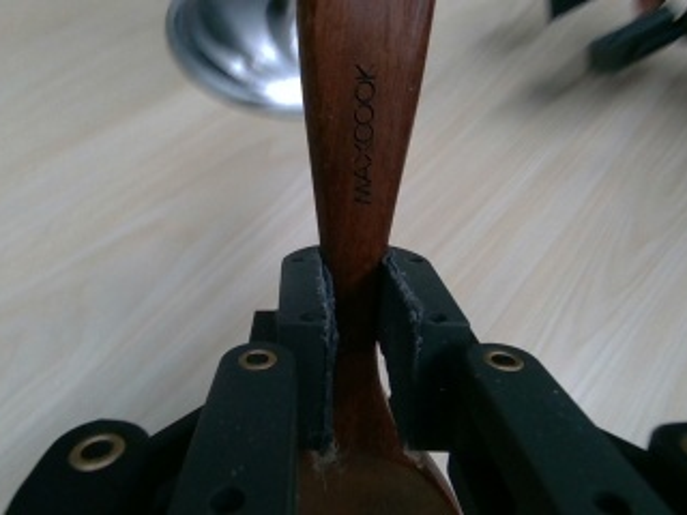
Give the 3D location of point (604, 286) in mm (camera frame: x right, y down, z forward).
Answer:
(138, 15, 257)

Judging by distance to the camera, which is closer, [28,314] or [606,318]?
[28,314]

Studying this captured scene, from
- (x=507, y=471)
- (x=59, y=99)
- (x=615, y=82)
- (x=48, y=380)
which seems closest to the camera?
(x=507, y=471)

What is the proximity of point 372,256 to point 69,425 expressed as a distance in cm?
14.8

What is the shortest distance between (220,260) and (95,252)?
0.06 meters

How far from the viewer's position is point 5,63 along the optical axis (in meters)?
0.24

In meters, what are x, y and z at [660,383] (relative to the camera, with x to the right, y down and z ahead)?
(0.153, 0.061, 0.236)

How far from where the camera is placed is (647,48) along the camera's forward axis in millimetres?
254

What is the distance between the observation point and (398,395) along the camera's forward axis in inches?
3.48

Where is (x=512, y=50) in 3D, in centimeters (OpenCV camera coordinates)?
(11.9, -14.8, 33.9)

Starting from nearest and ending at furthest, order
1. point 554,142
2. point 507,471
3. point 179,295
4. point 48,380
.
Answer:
point 507,471
point 48,380
point 179,295
point 554,142

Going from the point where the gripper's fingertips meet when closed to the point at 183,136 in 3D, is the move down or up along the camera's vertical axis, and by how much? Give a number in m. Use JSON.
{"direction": "up", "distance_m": 0.073}

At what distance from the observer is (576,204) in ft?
0.92

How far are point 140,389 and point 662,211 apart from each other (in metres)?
0.30

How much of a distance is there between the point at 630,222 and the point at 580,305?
0.07 meters

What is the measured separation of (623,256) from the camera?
0.882 feet

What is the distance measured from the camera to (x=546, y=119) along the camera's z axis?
0.31m

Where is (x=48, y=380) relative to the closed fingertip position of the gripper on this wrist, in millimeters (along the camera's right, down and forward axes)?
(-119, 42, 62)

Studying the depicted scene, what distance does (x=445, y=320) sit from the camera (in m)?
0.08

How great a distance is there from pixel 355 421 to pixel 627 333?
19.3 cm

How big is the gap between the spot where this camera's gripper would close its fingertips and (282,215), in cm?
12.8

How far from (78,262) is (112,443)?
16.9 cm

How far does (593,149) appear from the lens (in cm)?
30.7

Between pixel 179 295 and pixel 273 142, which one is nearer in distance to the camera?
pixel 179 295

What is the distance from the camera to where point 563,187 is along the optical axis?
11.22 inches

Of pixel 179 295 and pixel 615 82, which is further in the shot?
pixel 615 82

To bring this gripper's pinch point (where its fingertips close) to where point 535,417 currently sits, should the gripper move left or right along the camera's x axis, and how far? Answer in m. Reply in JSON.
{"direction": "right", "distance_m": 0.023}
